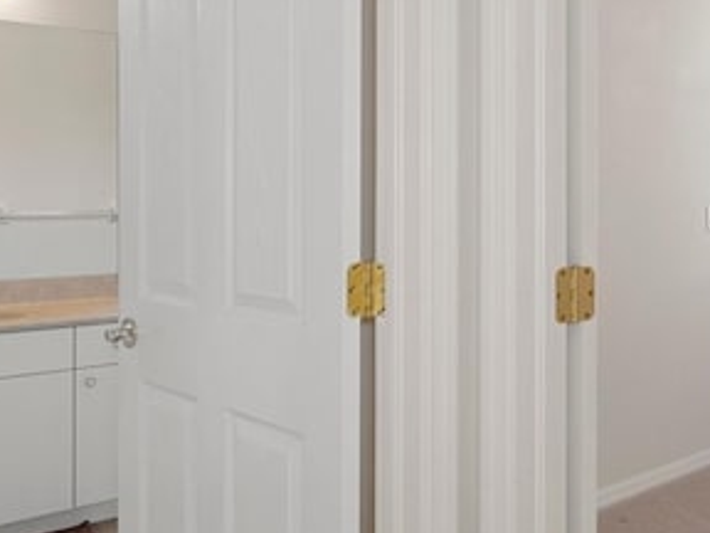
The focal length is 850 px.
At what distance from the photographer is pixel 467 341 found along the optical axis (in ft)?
4.90

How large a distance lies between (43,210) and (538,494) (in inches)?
108

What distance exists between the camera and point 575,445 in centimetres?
157

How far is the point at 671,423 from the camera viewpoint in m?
3.71

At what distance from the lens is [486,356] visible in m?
1.47

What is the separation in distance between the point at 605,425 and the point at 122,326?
84.9 inches

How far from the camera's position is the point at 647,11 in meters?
3.43

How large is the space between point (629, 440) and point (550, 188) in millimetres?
2381

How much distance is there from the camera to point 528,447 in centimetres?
149

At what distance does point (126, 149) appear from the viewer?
2003 millimetres

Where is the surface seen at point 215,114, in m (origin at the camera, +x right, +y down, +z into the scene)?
(-0.27, -0.30, 1.66)

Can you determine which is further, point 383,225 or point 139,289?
point 139,289

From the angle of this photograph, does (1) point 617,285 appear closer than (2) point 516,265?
No

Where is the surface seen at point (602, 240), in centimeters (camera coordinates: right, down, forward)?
(102, -10, 338)

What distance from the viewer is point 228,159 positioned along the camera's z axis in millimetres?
1635

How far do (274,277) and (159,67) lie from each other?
2.00 feet

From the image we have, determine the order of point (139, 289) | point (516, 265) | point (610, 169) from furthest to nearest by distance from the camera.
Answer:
point (610, 169) → point (139, 289) → point (516, 265)

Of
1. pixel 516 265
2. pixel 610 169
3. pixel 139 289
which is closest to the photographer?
pixel 516 265

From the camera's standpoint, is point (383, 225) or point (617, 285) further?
point (617, 285)

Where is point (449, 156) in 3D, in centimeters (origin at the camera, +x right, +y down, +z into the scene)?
(16, -19, 143)

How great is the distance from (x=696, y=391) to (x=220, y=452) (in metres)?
2.79

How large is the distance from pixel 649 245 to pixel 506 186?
2.36 m

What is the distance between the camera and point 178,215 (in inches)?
71.2
